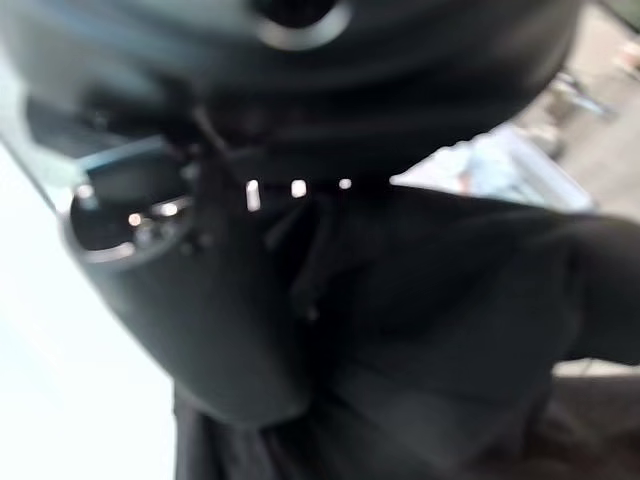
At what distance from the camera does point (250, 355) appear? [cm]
That's 7 cm.
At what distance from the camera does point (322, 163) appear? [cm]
That's 7 cm.
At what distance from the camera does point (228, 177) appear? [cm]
That's 6 cm.
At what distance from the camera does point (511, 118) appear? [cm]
That's 7 cm.
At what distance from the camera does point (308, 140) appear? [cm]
That's 6 cm.
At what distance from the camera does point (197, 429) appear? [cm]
That's 10 cm.
